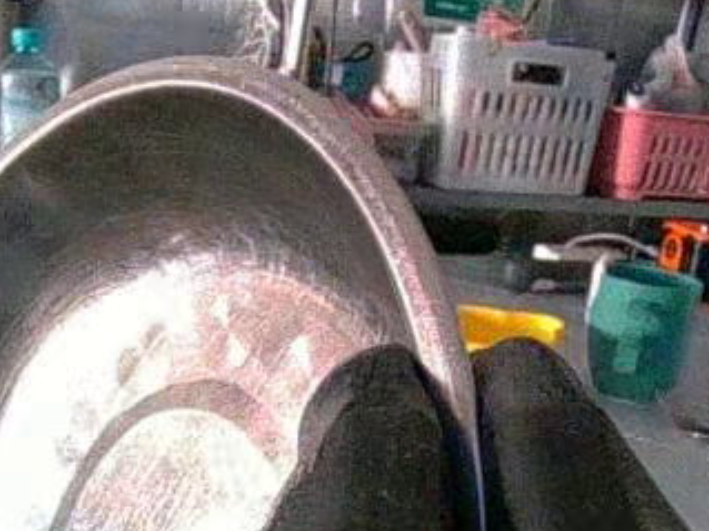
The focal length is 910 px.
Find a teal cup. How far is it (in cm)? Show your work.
Position in the image: (638, 329)
Endpoints: (585, 317), (686, 343)
Size in the image = √((686 − 585)² + (343 − 317)²) = 104 px
True size ≈ 7.5 cm
Depth = focal length × true size / size in the image = 910 × 7.5 / 104 = 65.6 cm
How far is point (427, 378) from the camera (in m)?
0.088
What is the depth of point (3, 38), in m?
1.091
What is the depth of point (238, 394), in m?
0.162
